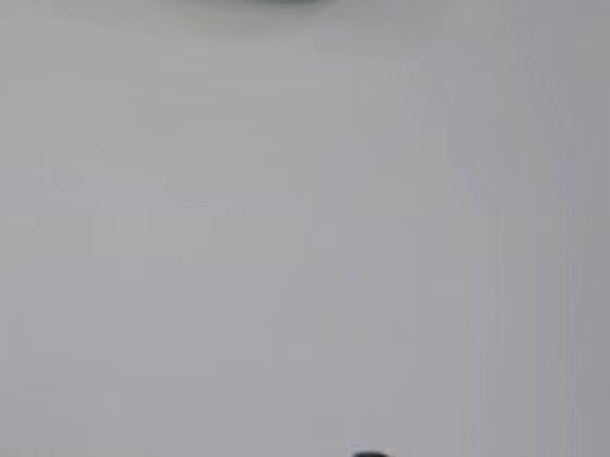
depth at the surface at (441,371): 39 cm
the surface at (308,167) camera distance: 45 cm
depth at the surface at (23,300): 39 cm
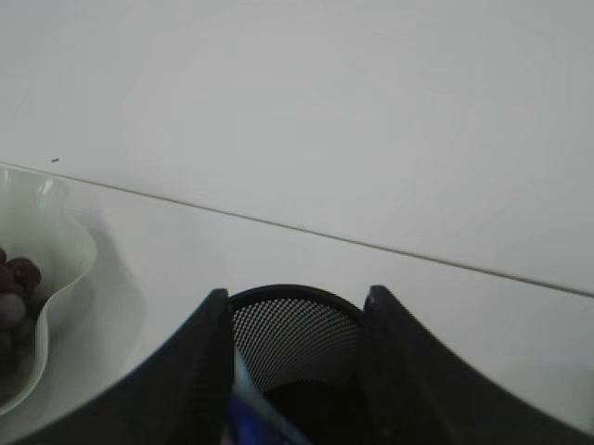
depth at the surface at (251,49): 49 cm
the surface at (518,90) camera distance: 38 cm
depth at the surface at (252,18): 54 cm
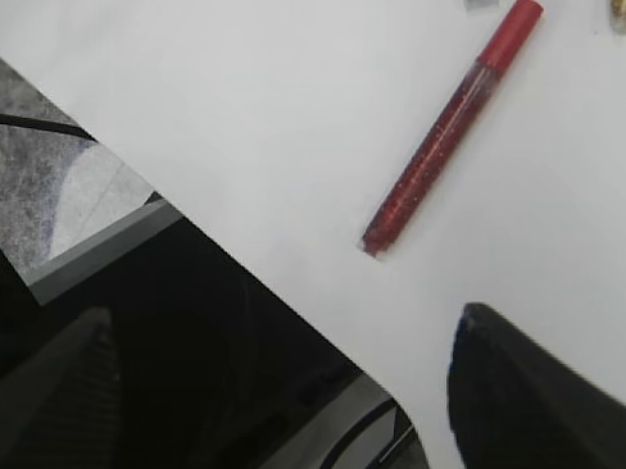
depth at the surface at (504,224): 29 cm
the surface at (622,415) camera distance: 8 cm
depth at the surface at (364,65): 30 cm
